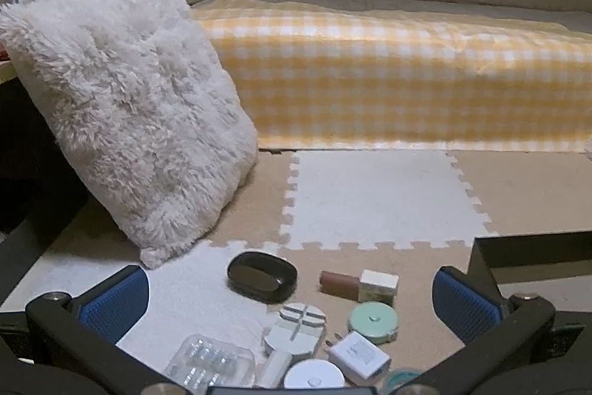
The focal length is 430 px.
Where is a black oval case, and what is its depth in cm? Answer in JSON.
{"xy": [261, 275], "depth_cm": 45.6}
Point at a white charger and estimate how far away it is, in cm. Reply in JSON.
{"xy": [359, 354], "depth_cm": 35.6}
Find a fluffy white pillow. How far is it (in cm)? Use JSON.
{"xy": [130, 106], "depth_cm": 47.2}
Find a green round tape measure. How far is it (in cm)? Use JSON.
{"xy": [373, 323], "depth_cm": 40.3}
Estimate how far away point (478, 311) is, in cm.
10.5
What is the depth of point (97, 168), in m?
0.46
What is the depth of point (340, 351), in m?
0.36
